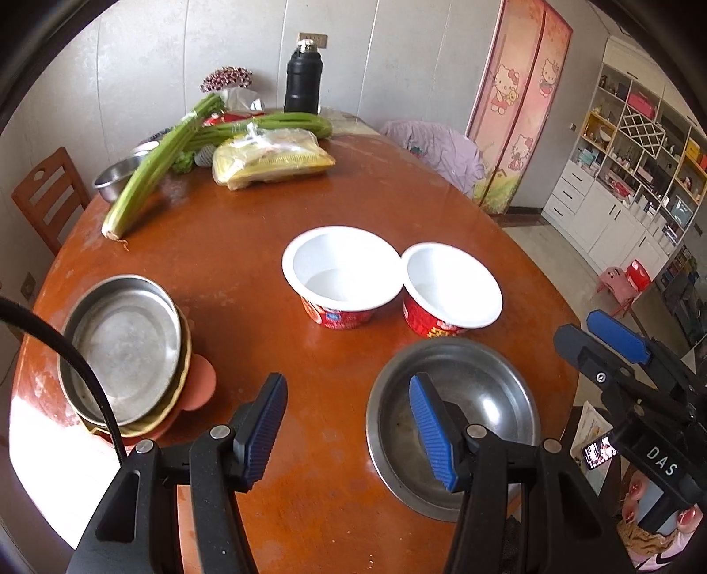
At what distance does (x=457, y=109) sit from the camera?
1177 mm

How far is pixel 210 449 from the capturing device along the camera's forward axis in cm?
6.5

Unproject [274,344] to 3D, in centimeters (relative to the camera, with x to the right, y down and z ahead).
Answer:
(-6.9, 3.3, 24.0)

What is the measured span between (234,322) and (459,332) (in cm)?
21.5

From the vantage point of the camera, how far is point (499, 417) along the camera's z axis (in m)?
0.204

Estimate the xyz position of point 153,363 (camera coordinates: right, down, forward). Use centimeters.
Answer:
(-16.5, 4.6, 18.1)

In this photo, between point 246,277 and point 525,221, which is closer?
point 246,277

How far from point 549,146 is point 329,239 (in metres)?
2.654

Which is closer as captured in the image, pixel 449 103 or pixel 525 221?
pixel 449 103

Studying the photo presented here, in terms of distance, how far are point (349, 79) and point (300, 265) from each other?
1182 millimetres

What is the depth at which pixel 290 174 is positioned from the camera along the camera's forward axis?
423 millimetres

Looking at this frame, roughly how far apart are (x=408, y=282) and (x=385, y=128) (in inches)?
47.37

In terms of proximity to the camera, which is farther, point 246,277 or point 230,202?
point 230,202

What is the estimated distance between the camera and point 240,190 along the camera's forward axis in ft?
1.335

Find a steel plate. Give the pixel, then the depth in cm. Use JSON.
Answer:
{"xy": [121, 349], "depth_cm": 17.6}

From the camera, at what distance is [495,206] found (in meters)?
2.001

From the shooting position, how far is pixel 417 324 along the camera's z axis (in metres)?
0.254

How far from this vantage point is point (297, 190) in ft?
1.373
